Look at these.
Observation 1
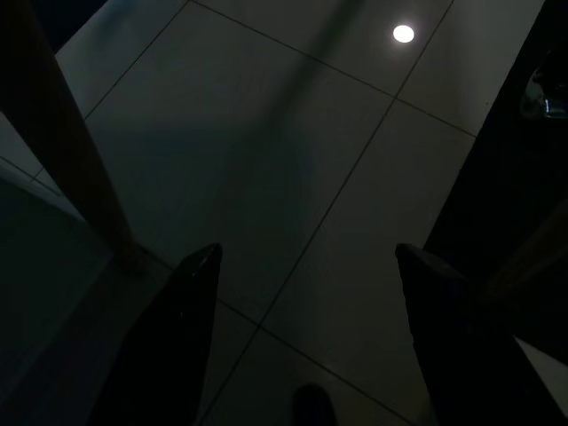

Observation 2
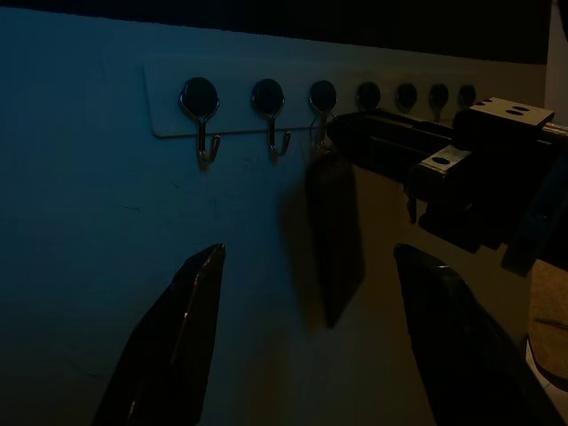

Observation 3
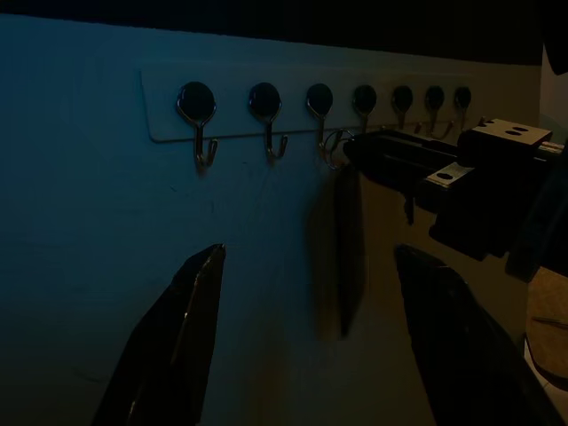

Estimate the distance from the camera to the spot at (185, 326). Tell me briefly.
Approximately 0.073 meters.
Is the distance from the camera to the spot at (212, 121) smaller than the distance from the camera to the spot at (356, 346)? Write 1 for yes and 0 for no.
1
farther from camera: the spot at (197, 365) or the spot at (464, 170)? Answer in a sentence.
My answer is the spot at (464, 170).
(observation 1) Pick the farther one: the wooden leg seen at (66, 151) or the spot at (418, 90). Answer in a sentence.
The spot at (418, 90) is the farther one.
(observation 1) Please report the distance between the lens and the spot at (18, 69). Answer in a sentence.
I'd estimate 0.208 meters.
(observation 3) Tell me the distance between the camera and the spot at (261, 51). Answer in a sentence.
The depth is 0.219 meters.
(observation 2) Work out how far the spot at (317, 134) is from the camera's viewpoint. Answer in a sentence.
I'd estimate 0.245 meters.
